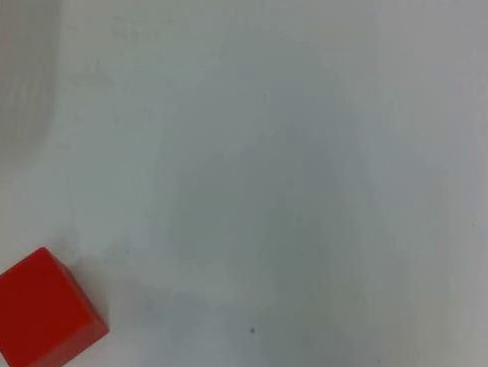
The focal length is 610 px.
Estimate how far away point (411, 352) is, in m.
0.358
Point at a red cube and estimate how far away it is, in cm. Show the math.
Pixel: (37, 313)
Edges: (14, 265), (75, 355)
Span in the image = √((75 - 14)² + (355 - 265)²) = 109 px
Real span ≈ 6.1 cm
Depth = focal length × real span / span in the image = 610 × 6.1 / 109 = 34.1 cm
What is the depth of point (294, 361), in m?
0.359
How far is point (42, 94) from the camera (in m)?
0.410
